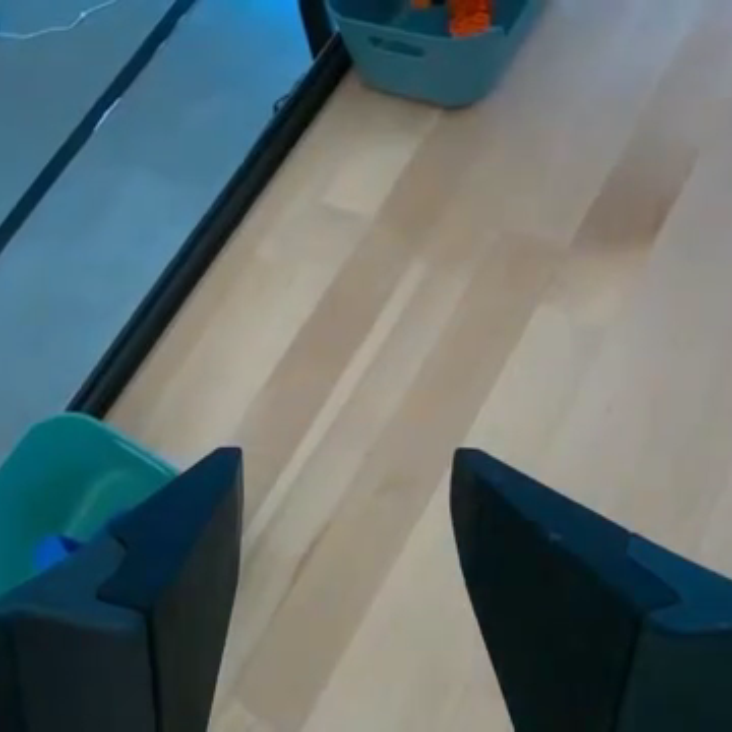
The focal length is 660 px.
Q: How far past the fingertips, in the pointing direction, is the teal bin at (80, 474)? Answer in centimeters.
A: About 31.1cm, forward only.
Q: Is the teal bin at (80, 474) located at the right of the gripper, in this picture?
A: no
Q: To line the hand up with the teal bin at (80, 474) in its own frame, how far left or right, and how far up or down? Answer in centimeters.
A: You'd move 15.3cm left and 16.8cm down.
